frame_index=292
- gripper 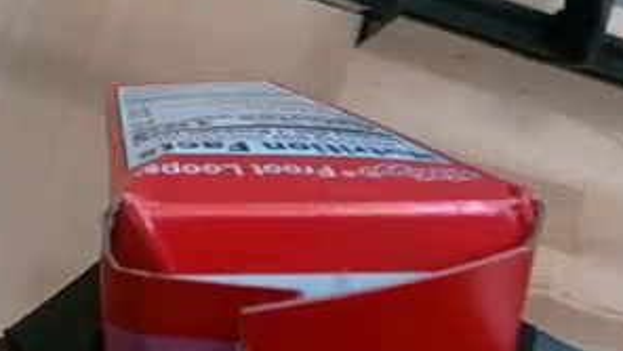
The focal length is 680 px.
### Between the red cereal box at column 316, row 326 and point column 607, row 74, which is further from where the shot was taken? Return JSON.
{"result": "point column 607, row 74"}

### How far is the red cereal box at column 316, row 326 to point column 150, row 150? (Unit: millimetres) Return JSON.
{"result_mm": 30}

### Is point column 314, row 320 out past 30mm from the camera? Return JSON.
{"result": true}

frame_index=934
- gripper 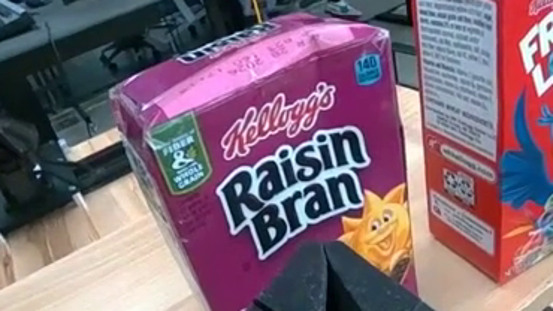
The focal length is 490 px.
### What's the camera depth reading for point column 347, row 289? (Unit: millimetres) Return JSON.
{"result_mm": 79}

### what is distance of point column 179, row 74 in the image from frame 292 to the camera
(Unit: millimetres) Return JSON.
{"result_mm": 208}

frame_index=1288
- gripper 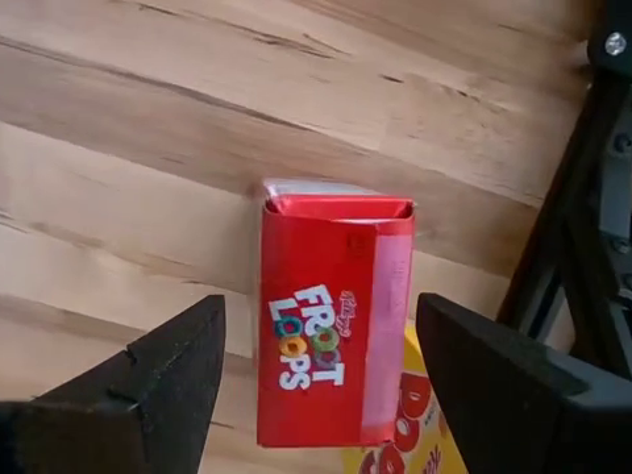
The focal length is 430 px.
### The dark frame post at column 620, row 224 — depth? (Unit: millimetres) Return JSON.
{"result_mm": 208}

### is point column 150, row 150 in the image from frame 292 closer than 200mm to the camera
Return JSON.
{"result": true}

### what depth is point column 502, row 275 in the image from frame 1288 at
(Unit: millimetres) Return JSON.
{"result_mm": 246}

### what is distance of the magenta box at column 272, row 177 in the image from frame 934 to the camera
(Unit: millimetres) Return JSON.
{"result_mm": 131}

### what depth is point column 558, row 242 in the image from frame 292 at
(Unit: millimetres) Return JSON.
{"result_mm": 393}

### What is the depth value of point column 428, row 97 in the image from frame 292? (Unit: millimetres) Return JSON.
{"result_mm": 381}

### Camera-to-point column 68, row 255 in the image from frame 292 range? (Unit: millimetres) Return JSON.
{"result_mm": 199}

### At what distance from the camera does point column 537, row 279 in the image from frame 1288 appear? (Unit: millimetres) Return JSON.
{"result_mm": 235}

